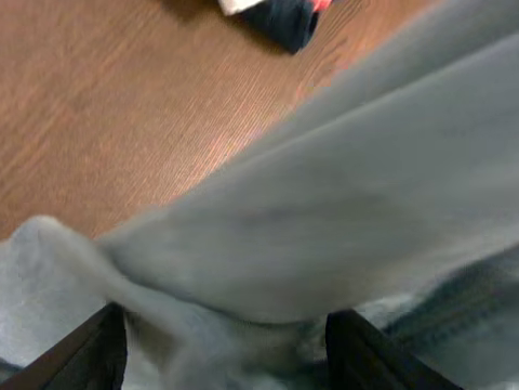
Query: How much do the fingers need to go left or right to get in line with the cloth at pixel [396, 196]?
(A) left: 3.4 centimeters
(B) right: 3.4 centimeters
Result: (B)
